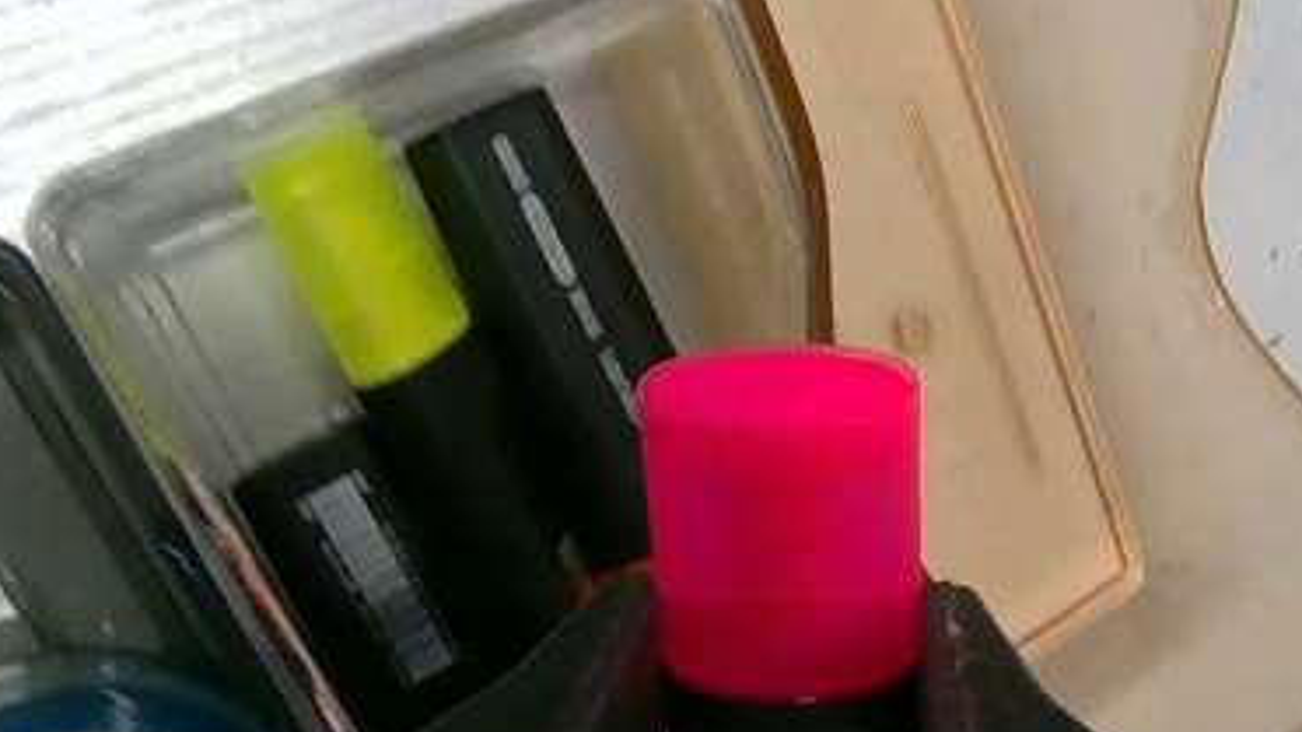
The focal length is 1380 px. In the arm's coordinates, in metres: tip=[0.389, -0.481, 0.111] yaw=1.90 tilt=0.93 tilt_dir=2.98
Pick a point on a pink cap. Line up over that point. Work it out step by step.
Pink cap: at (782, 450)
Spot straight below the gripper: (795, 609)
Offset right in the image ~ -0.013 m
Offset up in the image ~ 0.019 m
Image right, in the arm's axes = (cos(yaw), sin(yaw)) = (cos(1.90), sin(1.90)) = (-0.323, 0.946)
Image up, in the arm's axes = (-sin(yaw), cos(yaw)) = (-0.946, -0.323)
Move = offset right * image right + offset up * image up = -0.013 * (-0.323, 0.946) + 0.019 * (-0.946, -0.323) = (-0.014, -0.018) m
Goal = tip + move = (0.389, -0.481) + (-0.014, -0.018) = (0.375, -0.499) m
Length of the move = sqrt((-0.014)**2 + (-0.018)**2) = 0.023 m
Already lined up (within 0.02 m)? 0.023 >= 0.02, so no
